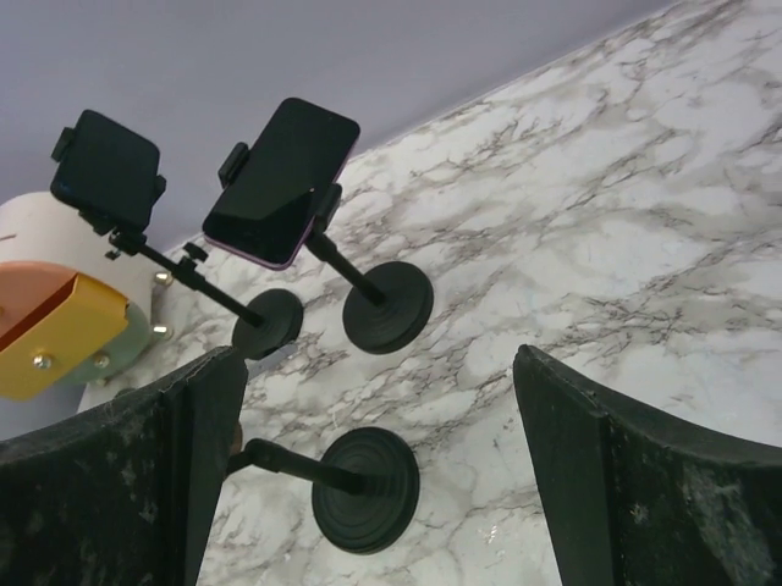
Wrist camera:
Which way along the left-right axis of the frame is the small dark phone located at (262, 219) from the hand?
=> left
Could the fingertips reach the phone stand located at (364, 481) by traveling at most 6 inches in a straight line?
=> no
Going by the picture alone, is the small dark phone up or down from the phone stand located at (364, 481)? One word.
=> up
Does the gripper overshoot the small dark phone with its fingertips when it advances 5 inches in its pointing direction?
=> no
